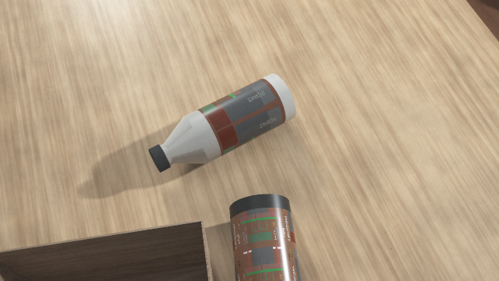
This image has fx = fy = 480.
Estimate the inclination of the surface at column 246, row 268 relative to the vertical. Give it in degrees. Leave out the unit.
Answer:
48
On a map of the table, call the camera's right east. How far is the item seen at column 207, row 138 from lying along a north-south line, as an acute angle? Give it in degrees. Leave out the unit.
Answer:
57
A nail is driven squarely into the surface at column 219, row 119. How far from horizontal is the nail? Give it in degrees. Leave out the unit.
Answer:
78
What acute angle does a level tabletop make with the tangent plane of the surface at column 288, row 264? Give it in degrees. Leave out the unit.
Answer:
35
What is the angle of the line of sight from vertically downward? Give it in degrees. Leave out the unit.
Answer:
29
